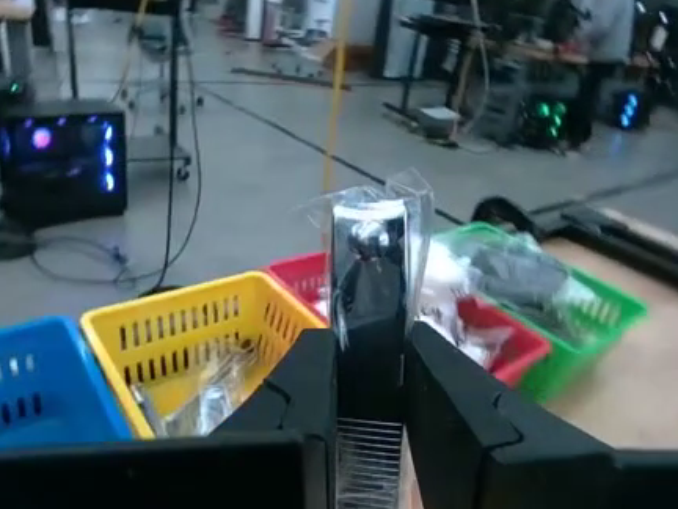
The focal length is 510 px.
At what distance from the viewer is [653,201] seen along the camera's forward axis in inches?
143.71

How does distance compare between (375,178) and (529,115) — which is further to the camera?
(529,115)

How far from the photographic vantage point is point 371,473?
9.8 cm

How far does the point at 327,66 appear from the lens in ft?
20.130

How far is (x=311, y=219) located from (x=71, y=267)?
113.7 centimetres

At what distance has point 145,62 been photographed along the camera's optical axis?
3442 millimetres

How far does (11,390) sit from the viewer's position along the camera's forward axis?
24.8 cm

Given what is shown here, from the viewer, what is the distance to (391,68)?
574.6 cm

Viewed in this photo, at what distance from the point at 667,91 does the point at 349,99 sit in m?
3.182

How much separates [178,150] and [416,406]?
9.642 ft

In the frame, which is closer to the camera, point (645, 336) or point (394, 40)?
point (645, 336)

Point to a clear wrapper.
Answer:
(368, 242)

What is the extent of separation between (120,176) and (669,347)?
7.390 ft

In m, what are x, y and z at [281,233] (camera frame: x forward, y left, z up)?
(2.422, 0.274, 0.101)

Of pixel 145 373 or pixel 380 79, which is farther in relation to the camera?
pixel 380 79

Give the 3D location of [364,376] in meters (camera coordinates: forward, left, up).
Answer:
(0.095, -0.005, -0.023)

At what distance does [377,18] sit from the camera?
221.67 inches

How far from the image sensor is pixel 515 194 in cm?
338.9
